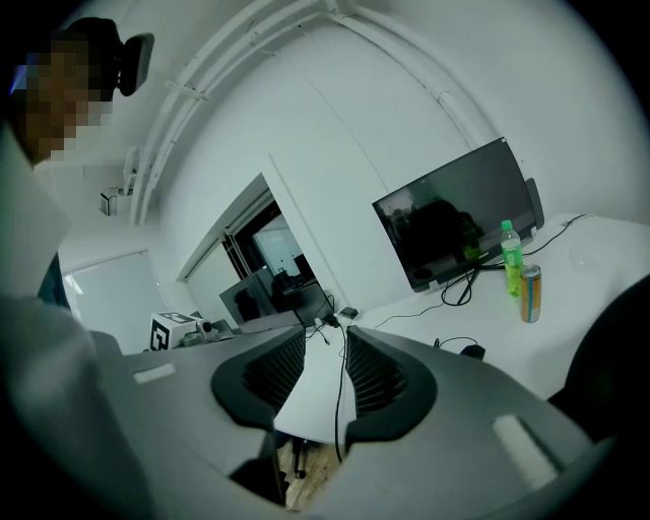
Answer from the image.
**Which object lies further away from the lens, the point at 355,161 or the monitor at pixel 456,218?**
The point at 355,161 is the more distant one.

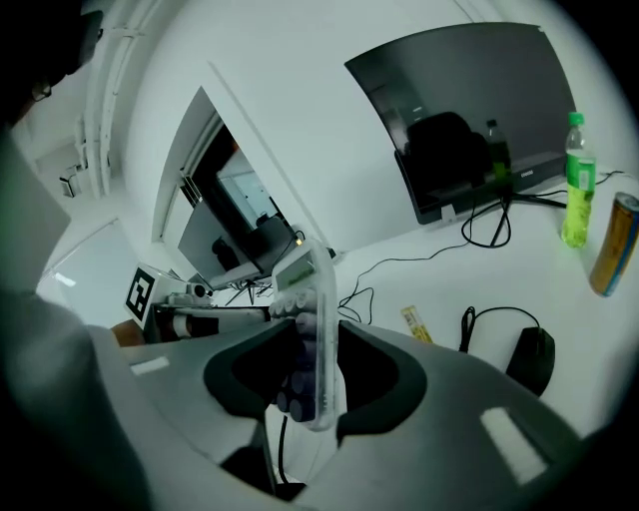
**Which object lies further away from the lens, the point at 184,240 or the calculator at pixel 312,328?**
The point at 184,240 is the more distant one.

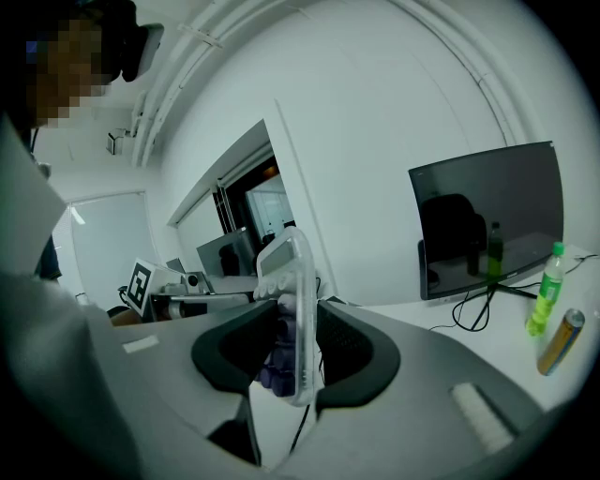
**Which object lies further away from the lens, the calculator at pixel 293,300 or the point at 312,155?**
The point at 312,155 is the more distant one.

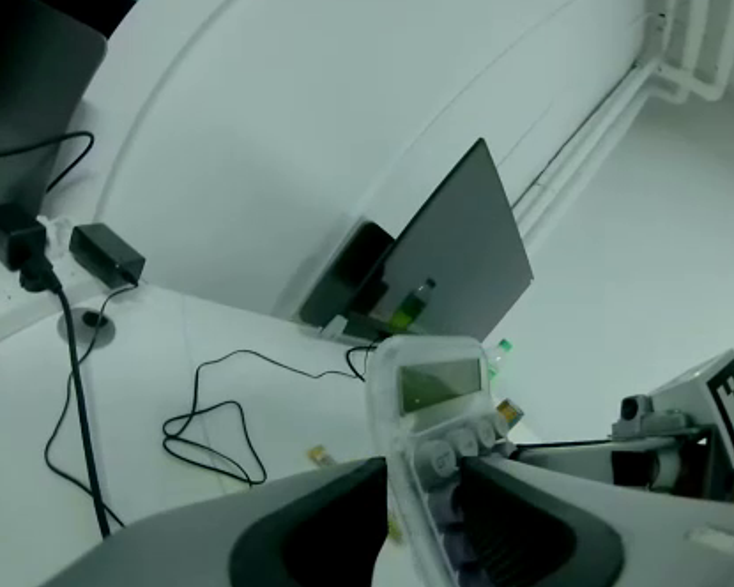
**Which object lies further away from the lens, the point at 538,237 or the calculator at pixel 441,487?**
The point at 538,237 is the more distant one.

